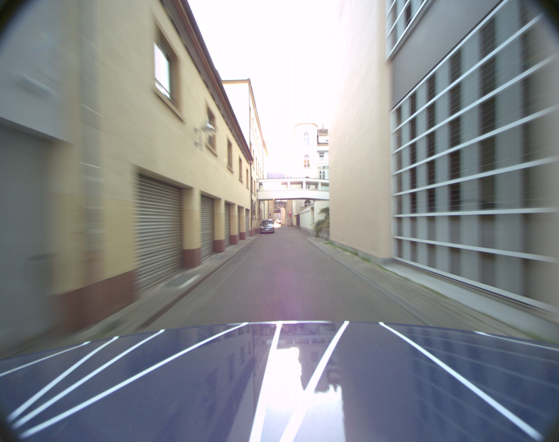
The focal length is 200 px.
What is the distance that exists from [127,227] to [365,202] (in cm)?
659

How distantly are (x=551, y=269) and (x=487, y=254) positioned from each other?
1159 millimetres

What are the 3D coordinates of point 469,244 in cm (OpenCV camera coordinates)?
(318, 36, 330)

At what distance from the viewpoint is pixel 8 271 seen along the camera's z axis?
2.34 meters

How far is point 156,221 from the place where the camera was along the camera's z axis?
5566mm

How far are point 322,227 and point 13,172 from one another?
14134 mm

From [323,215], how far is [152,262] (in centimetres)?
1345

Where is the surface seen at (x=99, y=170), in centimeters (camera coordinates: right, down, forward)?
(-308, -89, 333)

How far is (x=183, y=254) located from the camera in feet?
22.6

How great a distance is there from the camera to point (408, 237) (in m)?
4.99

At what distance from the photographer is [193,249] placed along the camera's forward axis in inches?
273

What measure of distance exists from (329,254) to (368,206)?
350 cm

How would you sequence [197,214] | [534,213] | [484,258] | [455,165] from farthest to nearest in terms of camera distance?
[455,165] > [197,214] > [484,258] > [534,213]

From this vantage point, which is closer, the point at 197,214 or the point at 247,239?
the point at 197,214

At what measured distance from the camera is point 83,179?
2.92 metres

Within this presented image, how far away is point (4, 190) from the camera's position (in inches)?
91.5

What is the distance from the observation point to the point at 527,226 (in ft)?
8.56

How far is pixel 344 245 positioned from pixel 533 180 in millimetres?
6543

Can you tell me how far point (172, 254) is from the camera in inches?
250

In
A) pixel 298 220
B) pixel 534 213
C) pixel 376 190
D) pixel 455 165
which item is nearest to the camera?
pixel 534 213

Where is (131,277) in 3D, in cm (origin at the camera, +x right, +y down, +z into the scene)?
(-305, 112, 403)

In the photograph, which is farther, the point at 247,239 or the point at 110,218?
the point at 247,239

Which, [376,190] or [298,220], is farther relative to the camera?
[298,220]
